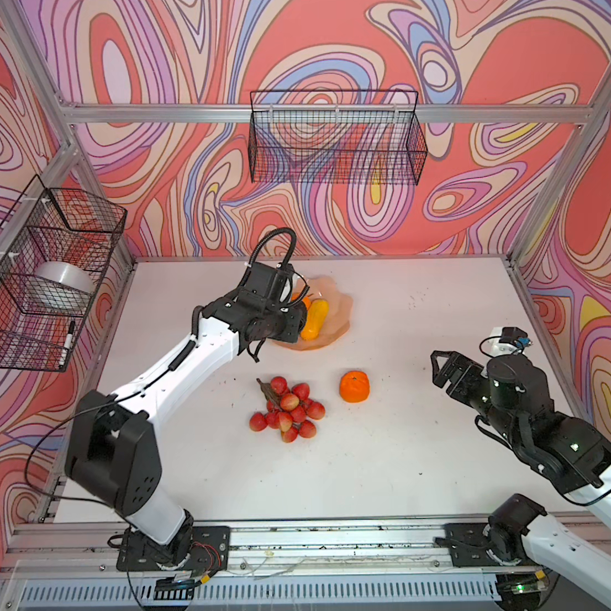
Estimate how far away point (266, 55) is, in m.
0.861
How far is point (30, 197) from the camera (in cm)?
81.8
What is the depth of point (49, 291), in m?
0.721
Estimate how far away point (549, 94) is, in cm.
92.5
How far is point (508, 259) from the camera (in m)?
1.273
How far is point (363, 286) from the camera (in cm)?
117.6
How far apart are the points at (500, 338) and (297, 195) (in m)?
0.680
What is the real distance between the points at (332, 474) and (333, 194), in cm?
71.3
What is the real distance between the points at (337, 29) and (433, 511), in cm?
99.2
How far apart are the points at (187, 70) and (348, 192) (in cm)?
48.8
